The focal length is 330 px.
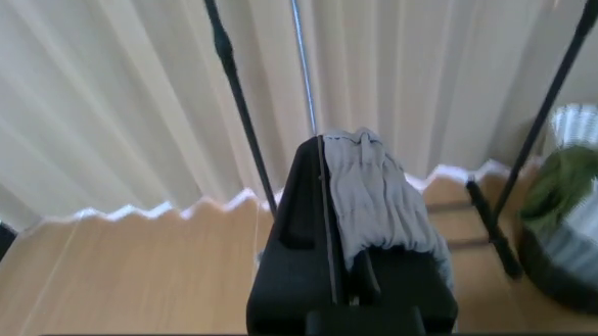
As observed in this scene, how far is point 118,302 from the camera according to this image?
1.249 metres

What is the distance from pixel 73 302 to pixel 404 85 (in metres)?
1.443

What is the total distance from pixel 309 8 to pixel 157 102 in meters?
0.575

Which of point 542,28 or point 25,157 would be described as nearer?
point 542,28

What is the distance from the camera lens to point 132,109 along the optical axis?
1.081 m

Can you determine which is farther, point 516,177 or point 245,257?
point 245,257

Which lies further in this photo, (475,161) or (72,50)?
(475,161)

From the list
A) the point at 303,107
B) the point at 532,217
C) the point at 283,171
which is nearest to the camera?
the point at 532,217

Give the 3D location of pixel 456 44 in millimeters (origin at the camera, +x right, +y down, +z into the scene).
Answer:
(448, -352, 921)

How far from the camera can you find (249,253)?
4.242 ft

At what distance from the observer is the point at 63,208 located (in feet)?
4.933

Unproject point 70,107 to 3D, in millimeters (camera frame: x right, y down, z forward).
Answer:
(-726, -192, 1060)

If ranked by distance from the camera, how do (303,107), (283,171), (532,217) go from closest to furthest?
(532,217), (303,107), (283,171)

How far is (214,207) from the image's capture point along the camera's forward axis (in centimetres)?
145.1

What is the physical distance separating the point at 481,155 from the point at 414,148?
0.278 m

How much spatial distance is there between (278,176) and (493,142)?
2.696 ft

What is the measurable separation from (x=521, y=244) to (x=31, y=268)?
1.901 metres

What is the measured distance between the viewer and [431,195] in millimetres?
1332

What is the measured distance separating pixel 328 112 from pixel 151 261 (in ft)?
2.998

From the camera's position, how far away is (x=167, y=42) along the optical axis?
0.897 metres

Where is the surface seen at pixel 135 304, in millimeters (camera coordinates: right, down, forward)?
(-599, 503, 1233)

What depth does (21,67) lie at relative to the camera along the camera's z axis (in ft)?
3.129

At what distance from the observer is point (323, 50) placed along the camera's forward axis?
931 mm
